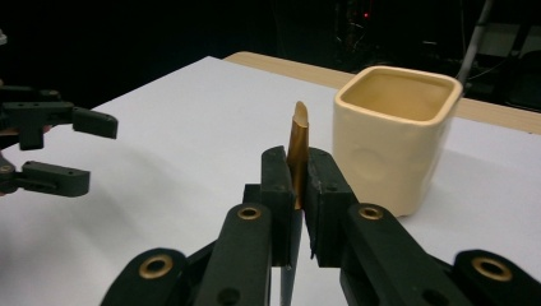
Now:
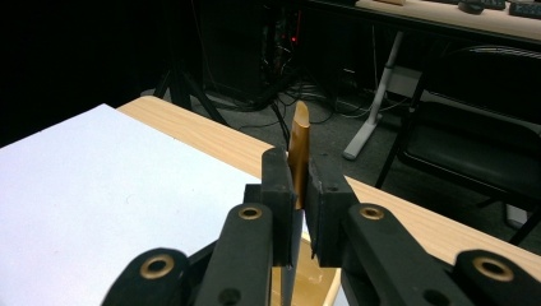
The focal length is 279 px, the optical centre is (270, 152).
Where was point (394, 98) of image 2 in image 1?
[486, 65]
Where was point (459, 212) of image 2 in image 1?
out of view
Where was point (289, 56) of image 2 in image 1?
[361, 33]
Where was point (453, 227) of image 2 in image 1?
out of view
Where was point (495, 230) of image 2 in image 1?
out of view
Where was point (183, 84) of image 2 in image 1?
hidden
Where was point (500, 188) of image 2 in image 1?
out of view
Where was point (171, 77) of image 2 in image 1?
hidden
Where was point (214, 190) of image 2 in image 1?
[313, 102]
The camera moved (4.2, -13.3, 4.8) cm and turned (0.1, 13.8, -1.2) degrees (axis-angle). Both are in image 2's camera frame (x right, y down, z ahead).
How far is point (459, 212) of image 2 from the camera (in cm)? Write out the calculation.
Match in image 1: out of view, so can't triangulate
Estimated depth ≈ 126.2 cm
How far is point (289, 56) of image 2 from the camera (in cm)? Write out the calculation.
Match in image 1: (361, 33)
Lens distortion: small
Without the rotation = (361, 33) rotated by (-0.1, -13.8, 1.2) degrees = (293, 40)
Disparity in y = 40 − 56 = -16 px
Pixels from centre = 40 − 152 = -112 px
Depth = (focal length × move down − pixels from centre × move ahead) ÷ disparity = (279 × (-13.3) − (-112) × 4.8) ÷ (-16) = (-3710.7 − (-537.6)) ÷ (-16) = -3173.1 ÷ (-16) = 198.3 cm
